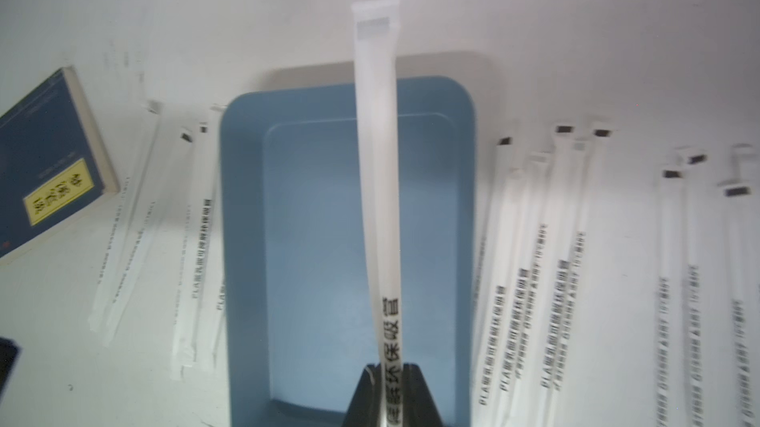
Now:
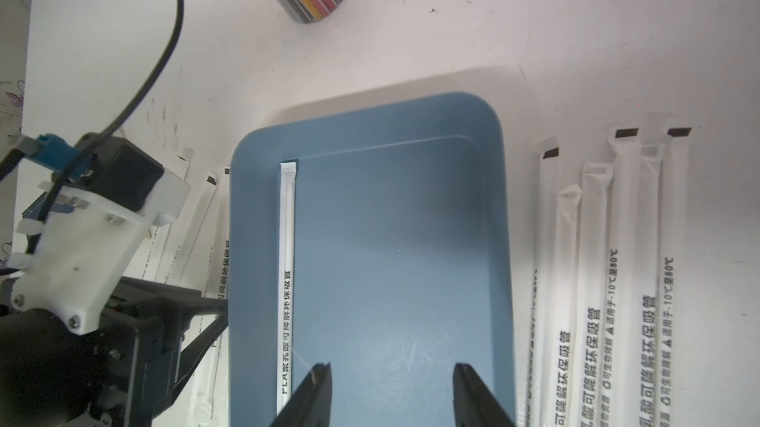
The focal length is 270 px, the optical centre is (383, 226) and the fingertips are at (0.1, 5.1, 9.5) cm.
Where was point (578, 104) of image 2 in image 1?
[532, 99]
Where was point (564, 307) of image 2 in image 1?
[502, 267]
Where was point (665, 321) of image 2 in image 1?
[572, 279]
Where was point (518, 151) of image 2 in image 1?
[485, 133]
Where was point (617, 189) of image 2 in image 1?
[552, 175]
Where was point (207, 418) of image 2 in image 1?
[190, 360]
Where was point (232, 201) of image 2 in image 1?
[221, 162]
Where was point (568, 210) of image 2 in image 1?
[514, 190]
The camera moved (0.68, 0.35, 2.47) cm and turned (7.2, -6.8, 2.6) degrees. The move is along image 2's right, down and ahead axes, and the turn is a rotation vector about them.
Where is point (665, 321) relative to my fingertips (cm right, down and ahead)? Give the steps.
Match in image 1: (572, 279)
Lens distortion: small
With the camera's turn undone = (572, 279) rotated by (-7.2, 6.8, -2.6) degrees = (636, 312)
Shift in x = 636 - 665 = -29 px
Pixels from centre = 636 - 383 = 253 px
Depth = (focal length * move right - pixels from centre * move ahead) / shift = (270 * 0.68 - 253 * 2.47) / (-29) = (183.6 - 624.91) / (-29) = -441.31 / (-29) = 15.2 cm
Right of the camera ~ 16.0 cm
Down from the camera ~ 5.0 cm
Offset = (right, down, depth) - fingertips = (16.0, 5.0, 15.2) - (0.1, 5.1, 9.5) = (15.9, -0.1, 5.7) cm
Between the fingers? no
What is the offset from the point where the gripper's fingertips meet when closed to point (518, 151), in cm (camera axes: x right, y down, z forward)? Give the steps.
Match in image 1: (485, 133)
Lens distortion: small, but non-square pixels can throw off triangulation
Estimated depth ~ 17.4 cm
Right of the camera ~ 8.7 cm
Down from the camera ~ -4.5 cm
Offset = (right, down, depth) - fingertips = (8.7, -4.5, 17.4) - (0.1, 5.1, 9.5) = (8.6, -9.6, 7.9) cm
Between the fingers? no
